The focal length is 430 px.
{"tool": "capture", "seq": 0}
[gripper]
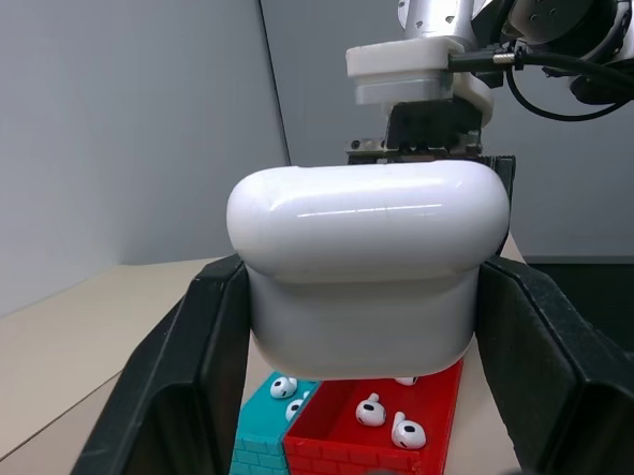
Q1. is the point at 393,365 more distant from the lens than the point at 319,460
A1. nope

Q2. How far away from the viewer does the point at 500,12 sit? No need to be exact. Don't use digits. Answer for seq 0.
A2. twenty-six centimetres

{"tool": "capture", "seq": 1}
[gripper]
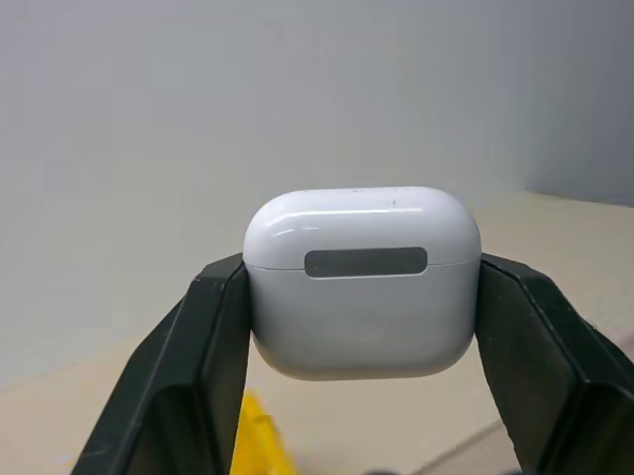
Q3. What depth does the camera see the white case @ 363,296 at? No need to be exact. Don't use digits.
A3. nine centimetres

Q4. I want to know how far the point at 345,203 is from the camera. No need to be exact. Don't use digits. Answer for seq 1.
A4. nine centimetres

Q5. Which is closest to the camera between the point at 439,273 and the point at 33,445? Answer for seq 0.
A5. the point at 439,273

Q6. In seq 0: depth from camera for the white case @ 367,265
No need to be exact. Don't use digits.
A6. eight centimetres

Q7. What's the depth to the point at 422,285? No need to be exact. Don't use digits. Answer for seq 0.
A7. eight centimetres

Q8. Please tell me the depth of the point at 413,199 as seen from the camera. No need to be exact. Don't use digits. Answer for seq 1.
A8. nine centimetres

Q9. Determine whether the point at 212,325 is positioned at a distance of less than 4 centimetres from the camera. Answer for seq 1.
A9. nope

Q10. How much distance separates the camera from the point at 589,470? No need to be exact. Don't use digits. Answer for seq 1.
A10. six centimetres

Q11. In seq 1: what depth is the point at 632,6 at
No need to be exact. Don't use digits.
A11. eighty-two centimetres

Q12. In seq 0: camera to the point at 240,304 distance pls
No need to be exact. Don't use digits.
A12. eight centimetres

